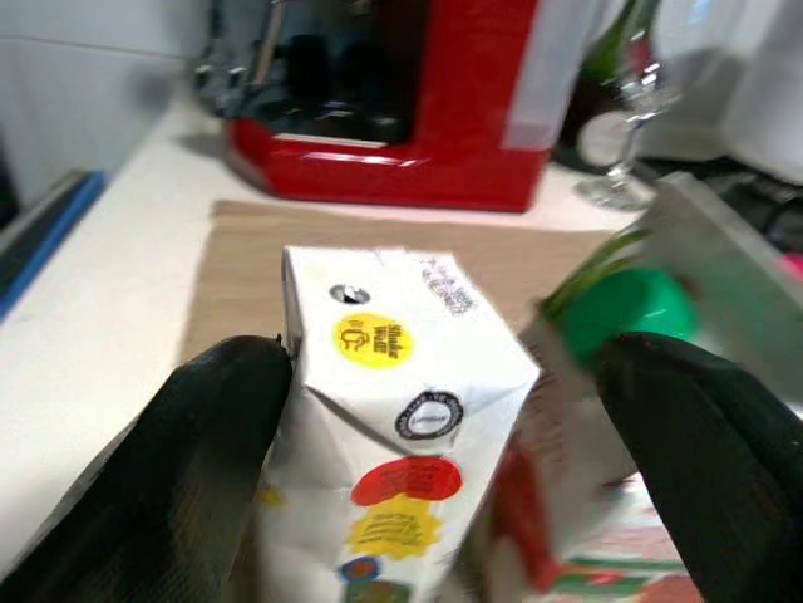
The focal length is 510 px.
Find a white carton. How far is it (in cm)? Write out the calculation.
Pixel: (414, 380)
Edges: (281, 420), (505, 441)
Span in the image = √((505 - 281)² + (441 - 420)²) = 225 px
Actual span ≈ 4.2 cm
Distance = focal length × actual span / span in the image = 510 × 4.2 / 225 = 9.5 cm
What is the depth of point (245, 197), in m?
0.349
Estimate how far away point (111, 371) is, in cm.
20.7
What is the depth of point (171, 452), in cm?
6.1
